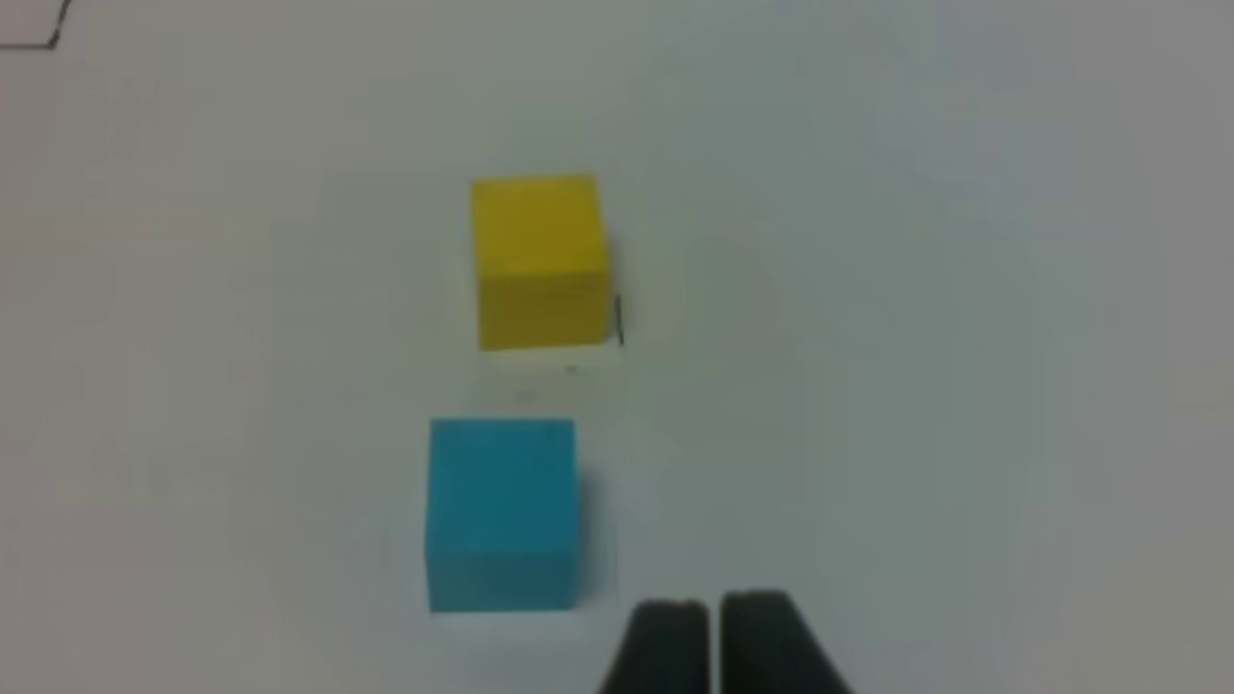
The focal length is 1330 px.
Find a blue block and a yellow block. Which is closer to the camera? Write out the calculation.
Blue block: at (500, 511), depth ≈ 35.1 cm
Yellow block: at (538, 255), depth ≈ 40.1 cm
Comparison: 35.1 < 40.1
Answer: blue block
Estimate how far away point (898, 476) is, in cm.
40.7
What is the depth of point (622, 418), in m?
0.41
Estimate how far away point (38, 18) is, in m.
0.52
